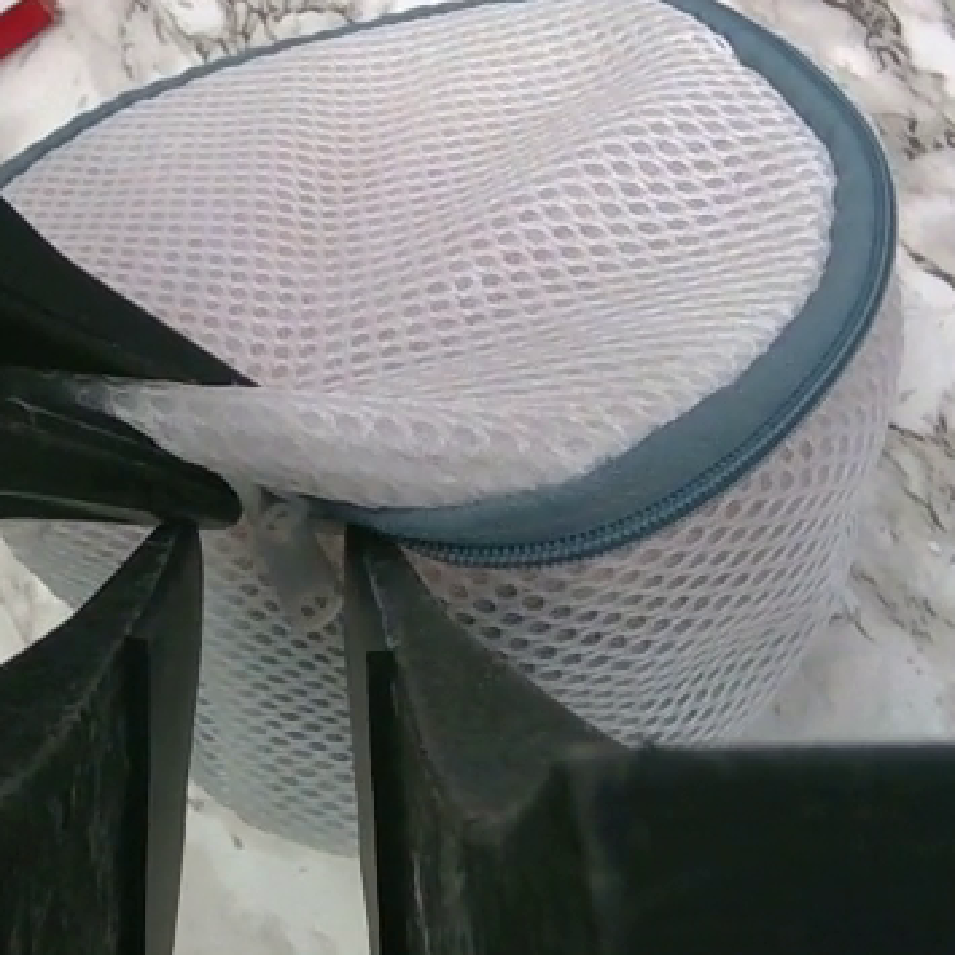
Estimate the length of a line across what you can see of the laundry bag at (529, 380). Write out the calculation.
Actual size: about 8.7 cm
Opposite edges: (220, 472), (888, 275)
Size in pixels = sqrt((888 - 220)^2 + (472 - 275)^2) = 696 px
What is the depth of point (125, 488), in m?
0.131
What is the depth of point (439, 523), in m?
0.131
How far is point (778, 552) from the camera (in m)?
0.153
